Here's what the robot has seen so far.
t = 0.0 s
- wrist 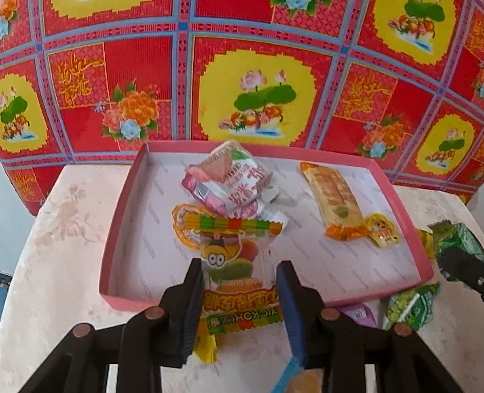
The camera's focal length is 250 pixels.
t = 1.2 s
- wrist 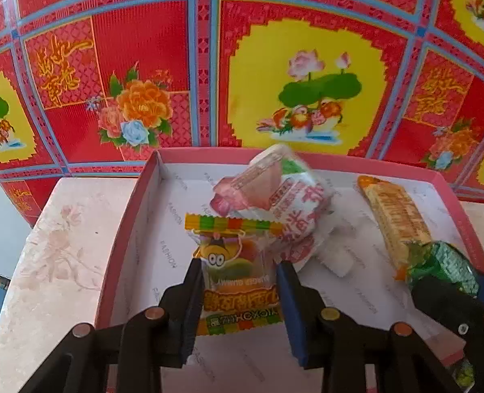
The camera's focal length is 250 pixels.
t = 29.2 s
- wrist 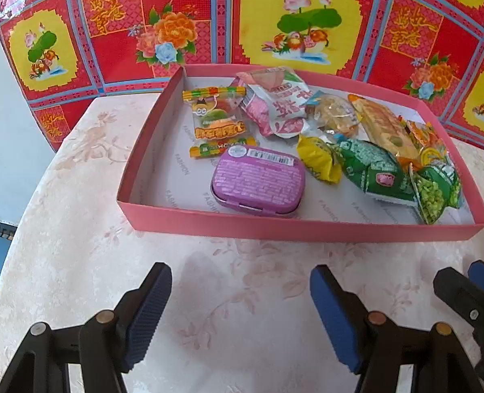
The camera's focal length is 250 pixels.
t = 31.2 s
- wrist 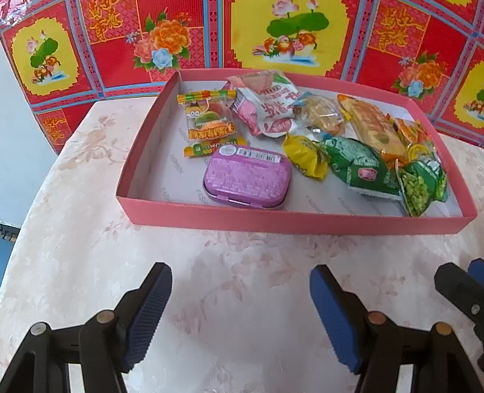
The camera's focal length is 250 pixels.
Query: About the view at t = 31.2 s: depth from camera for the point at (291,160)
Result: 0.177 meters.
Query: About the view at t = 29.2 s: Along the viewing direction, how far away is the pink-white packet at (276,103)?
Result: 0.172 meters.
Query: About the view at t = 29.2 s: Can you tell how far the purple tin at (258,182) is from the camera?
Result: 0.150 meters.
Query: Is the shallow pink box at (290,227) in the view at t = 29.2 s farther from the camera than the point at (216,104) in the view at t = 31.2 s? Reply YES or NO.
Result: NO.
